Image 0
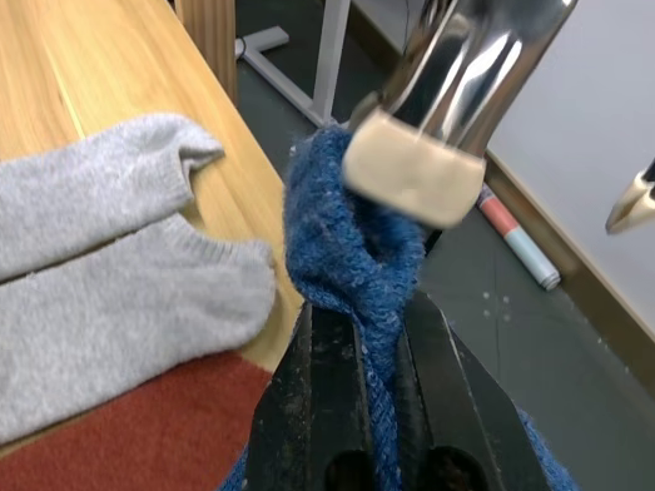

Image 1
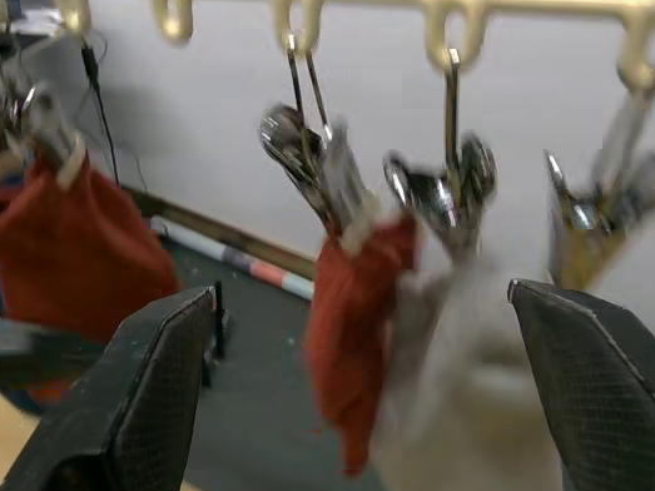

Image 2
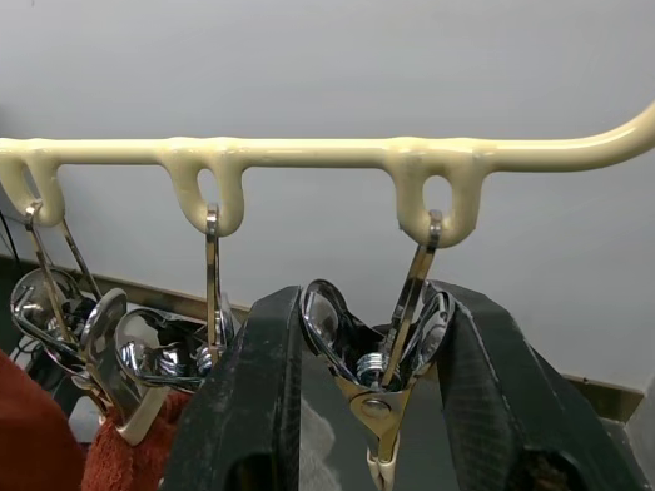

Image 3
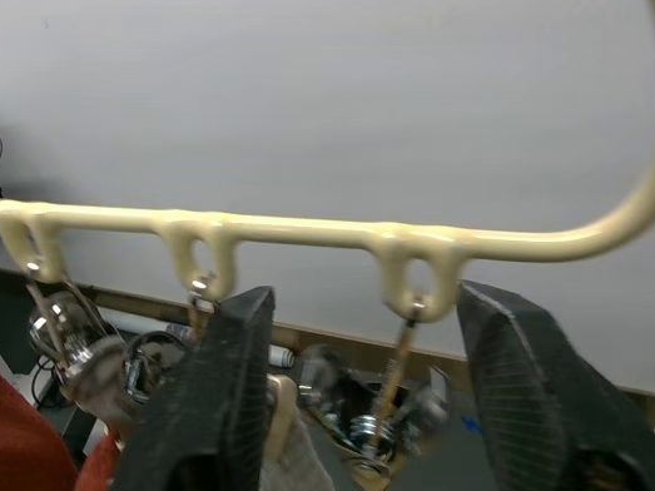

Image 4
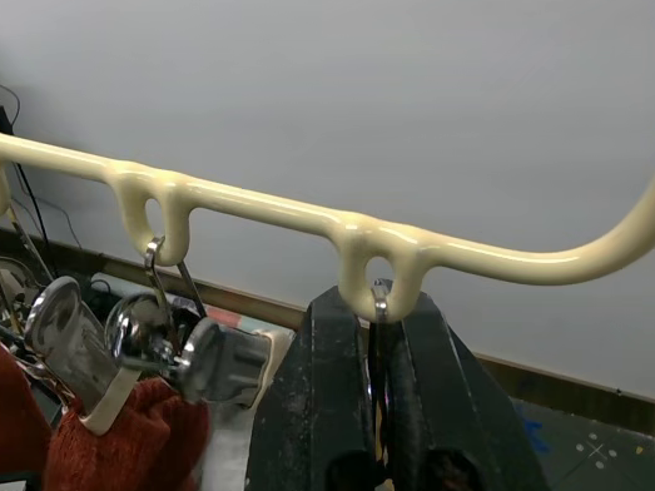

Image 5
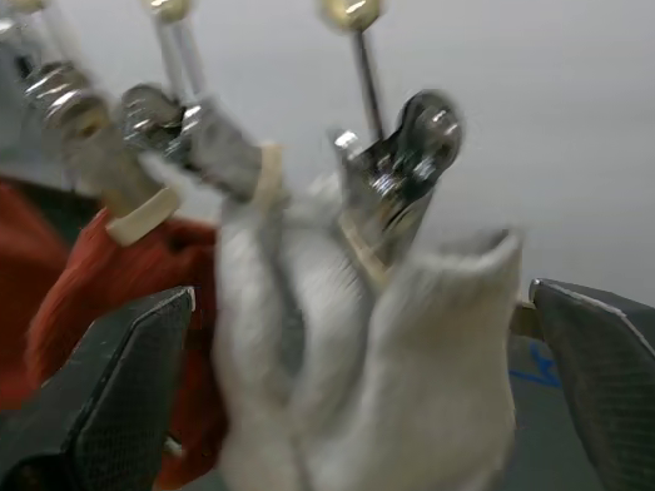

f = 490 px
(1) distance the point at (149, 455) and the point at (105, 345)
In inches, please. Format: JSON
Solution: {"result_in": 0.8}
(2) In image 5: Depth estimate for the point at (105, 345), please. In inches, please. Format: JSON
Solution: {"result_in": 2.9}
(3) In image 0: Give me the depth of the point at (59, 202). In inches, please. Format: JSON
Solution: {"result_in": 10.6}
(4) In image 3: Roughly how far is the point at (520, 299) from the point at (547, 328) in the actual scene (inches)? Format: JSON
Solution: {"result_in": 0.4}
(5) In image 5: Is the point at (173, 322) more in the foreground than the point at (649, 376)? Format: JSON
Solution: {"result": false}
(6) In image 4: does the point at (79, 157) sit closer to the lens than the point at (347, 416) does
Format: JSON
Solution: {"result": false}
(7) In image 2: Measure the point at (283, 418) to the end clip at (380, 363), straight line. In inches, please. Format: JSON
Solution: {"result_in": 1.5}
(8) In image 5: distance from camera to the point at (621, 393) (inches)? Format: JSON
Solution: {"result_in": 2.9}
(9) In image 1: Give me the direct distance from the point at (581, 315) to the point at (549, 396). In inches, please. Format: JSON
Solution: {"result_in": 0.8}
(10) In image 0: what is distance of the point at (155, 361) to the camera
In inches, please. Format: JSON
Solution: {"result_in": 8.8}
